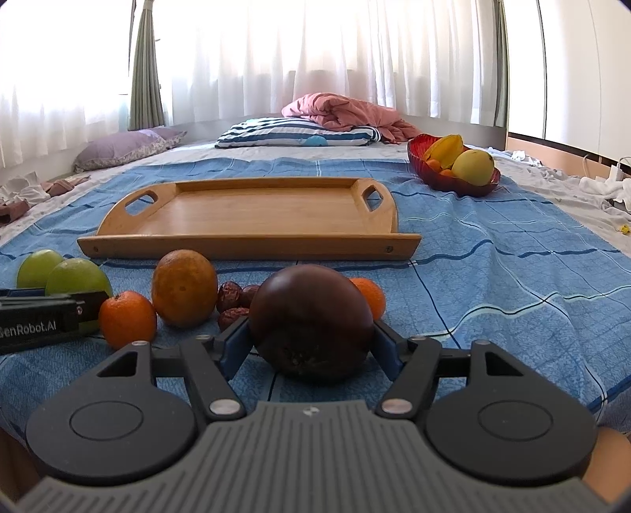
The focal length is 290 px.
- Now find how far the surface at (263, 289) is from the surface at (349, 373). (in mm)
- 58 mm.
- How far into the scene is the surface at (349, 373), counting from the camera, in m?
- 0.133 m.
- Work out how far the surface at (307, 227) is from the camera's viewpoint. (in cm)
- 33.7 cm.
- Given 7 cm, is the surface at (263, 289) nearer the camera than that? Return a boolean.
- False
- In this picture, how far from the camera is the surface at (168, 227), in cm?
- 34.4 cm.
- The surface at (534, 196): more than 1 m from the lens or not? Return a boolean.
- False
